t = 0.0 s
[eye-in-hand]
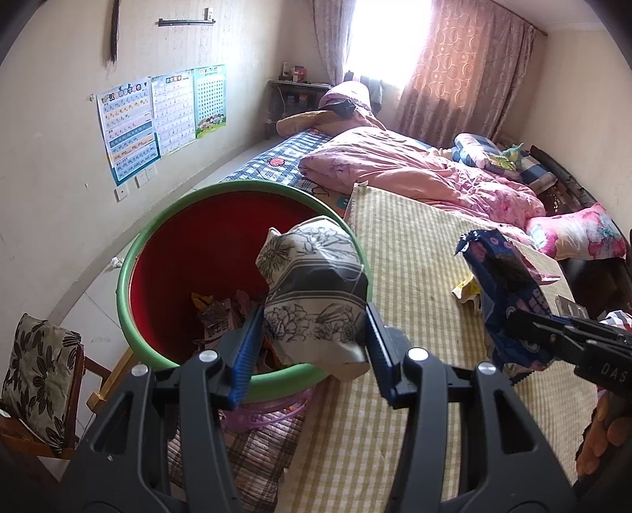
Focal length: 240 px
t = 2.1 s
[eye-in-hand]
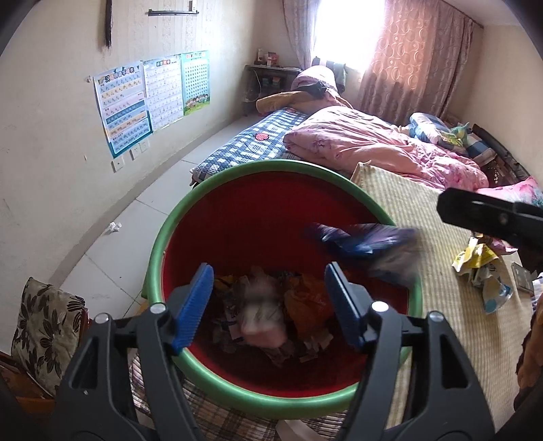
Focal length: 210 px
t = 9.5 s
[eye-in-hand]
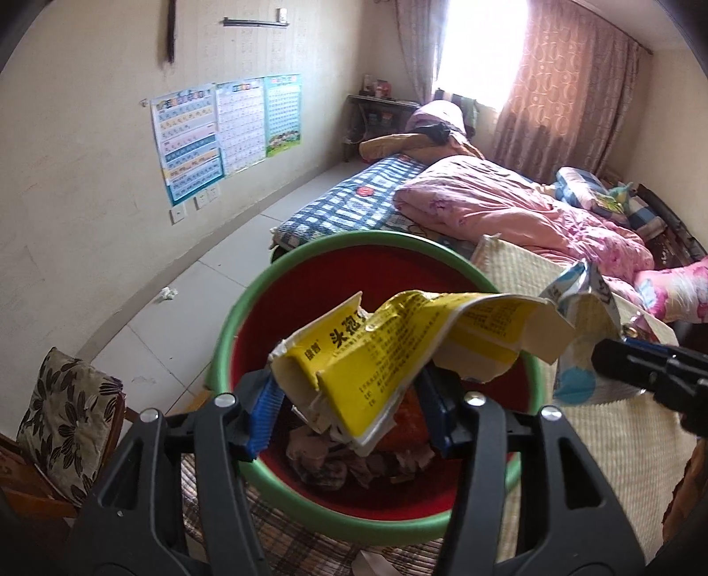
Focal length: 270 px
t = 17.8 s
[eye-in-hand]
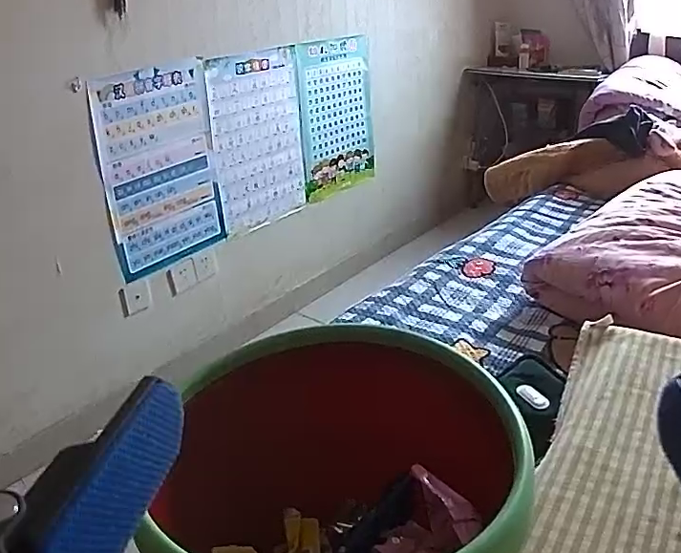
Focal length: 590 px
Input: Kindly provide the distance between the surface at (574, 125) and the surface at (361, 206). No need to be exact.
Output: 122 cm
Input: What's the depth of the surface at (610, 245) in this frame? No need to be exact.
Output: 105 cm
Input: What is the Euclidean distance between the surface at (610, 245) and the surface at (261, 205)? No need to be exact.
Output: 121 cm
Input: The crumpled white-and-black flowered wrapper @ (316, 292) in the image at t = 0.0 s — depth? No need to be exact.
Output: 10 cm
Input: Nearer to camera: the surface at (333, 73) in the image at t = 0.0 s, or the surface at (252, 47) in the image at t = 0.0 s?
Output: the surface at (252, 47) in the image at t = 0.0 s
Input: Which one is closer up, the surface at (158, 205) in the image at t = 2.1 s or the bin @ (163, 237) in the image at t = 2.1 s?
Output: the bin @ (163, 237) in the image at t = 2.1 s
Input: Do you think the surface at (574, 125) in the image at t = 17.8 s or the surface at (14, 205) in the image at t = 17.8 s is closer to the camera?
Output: the surface at (14, 205) in the image at t = 17.8 s
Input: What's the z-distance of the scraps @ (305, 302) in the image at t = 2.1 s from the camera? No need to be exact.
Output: 27 cm
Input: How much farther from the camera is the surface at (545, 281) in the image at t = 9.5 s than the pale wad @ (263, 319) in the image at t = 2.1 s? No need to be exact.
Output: 6 cm
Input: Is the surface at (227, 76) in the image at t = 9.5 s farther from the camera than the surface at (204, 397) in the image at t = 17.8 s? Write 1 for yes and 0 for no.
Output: 1
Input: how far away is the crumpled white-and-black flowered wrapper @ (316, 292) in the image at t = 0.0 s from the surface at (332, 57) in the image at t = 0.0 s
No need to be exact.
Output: 289 cm
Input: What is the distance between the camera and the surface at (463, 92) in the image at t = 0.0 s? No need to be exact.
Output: 183 cm
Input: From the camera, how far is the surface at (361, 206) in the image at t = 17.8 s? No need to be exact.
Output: 236 cm
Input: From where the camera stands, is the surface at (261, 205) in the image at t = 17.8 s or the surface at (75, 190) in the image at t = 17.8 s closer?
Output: the surface at (75, 190) in the image at t = 17.8 s
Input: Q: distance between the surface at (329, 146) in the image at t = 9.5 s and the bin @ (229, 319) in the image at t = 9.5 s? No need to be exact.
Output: 247 cm
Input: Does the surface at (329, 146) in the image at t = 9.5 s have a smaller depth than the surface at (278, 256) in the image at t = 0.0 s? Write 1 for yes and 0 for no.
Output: 0
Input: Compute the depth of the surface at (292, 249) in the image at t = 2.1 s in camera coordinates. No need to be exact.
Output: 30 cm
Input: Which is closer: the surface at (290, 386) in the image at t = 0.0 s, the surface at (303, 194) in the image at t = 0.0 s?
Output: the surface at (290, 386) in the image at t = 0.0 s
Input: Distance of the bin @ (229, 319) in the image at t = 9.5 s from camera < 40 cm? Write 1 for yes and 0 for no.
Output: 1
